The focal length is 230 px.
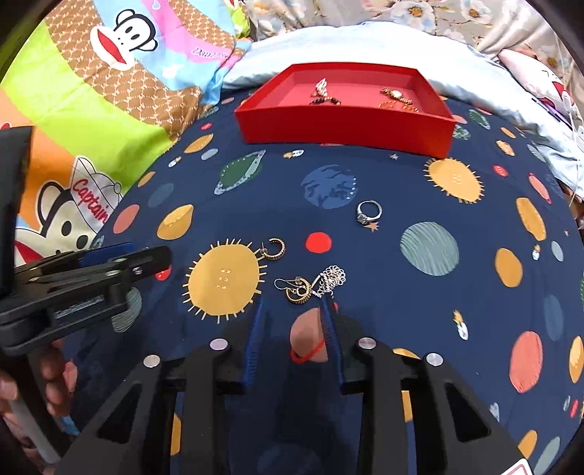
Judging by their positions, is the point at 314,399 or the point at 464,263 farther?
the point at 464,263

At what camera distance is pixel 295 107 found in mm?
201

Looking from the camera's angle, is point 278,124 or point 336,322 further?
point 278,124

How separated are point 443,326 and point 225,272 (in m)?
0.16

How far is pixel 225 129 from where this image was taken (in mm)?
306

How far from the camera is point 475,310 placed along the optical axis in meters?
0.12

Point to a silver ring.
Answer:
[369, 211]

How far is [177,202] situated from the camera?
228mm

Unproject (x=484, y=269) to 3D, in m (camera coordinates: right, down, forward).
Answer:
(0.150, 0.018, 0.129)

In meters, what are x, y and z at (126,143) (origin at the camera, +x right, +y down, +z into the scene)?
(-0.271, -0.166, 0.265)

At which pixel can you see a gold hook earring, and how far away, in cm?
(298, 291), 15.2 cm

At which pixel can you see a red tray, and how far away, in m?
[347, 128], 0.207 m

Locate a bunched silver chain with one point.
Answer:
(331,278)

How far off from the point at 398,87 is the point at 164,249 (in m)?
0.45

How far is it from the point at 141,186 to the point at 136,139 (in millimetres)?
94

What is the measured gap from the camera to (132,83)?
0.930 ft

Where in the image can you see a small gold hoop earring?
(276, 249)

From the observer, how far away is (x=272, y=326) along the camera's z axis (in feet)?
0.47

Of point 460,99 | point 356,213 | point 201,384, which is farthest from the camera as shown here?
point 460,99

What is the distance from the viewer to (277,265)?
16.6 cm

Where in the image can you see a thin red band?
[310,354]

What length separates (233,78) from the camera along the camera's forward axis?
1.273 ft

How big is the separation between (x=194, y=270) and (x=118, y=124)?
12.87 inches
